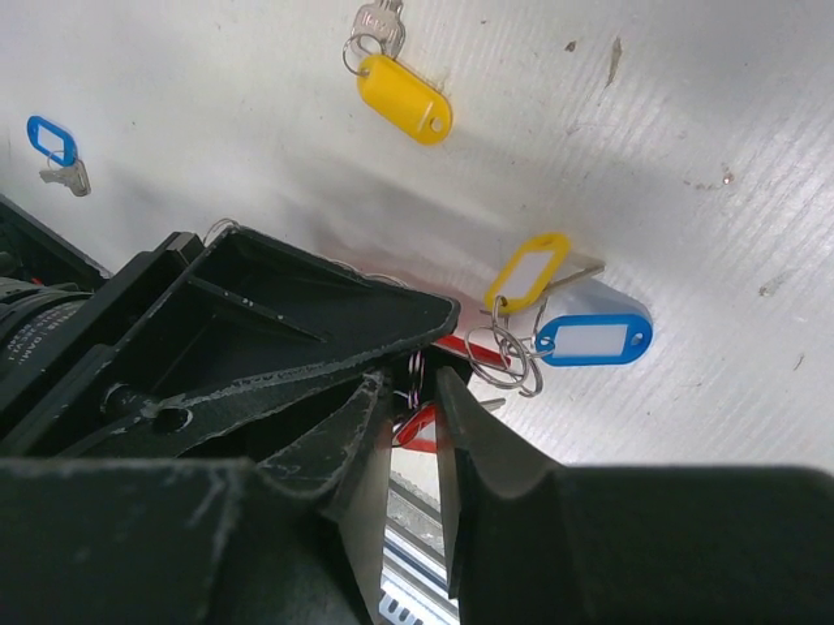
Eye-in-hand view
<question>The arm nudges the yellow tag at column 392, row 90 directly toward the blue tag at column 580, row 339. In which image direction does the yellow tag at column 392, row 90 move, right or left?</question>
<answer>right</answer>
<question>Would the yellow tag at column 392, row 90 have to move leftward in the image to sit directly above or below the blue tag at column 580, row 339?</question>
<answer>no</answer>
